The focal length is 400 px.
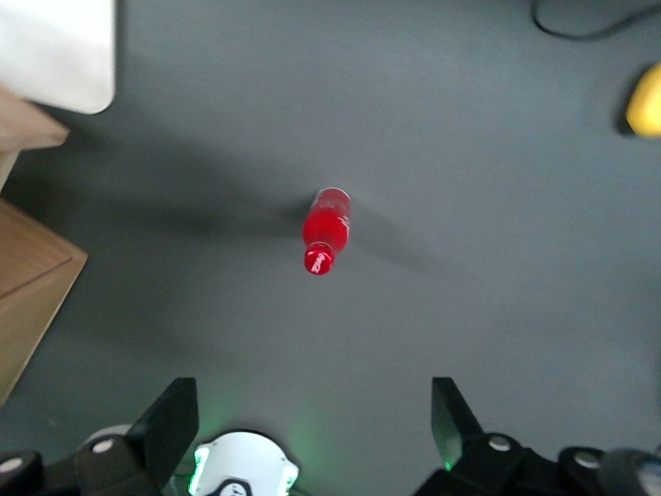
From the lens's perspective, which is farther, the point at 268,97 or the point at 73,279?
the point at 73,279

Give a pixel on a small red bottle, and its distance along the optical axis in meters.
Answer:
[325, 229], 0.412 meters

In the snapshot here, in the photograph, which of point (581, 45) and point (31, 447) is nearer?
point (581, 45)

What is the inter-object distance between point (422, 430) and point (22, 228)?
2.327 ft

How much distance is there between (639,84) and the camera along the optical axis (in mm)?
468

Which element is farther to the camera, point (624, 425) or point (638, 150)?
point (624, 425)

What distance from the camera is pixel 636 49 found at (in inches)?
18.16

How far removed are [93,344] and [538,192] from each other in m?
0.73

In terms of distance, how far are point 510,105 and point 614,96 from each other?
123 mm

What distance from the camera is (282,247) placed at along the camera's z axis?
1.903 feet

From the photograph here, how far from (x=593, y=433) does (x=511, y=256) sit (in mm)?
386

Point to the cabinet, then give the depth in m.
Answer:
[26, 289], 0.495 m

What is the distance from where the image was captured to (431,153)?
518mm

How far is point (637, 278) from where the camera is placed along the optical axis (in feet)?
1.87

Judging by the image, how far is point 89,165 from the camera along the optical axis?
0.55 metres

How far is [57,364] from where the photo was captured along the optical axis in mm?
685

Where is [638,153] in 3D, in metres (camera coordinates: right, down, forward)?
(0.389, -0.122, 0.505)

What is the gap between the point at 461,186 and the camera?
0.53m

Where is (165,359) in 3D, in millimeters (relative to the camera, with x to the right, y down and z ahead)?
(-286, 187, 669)
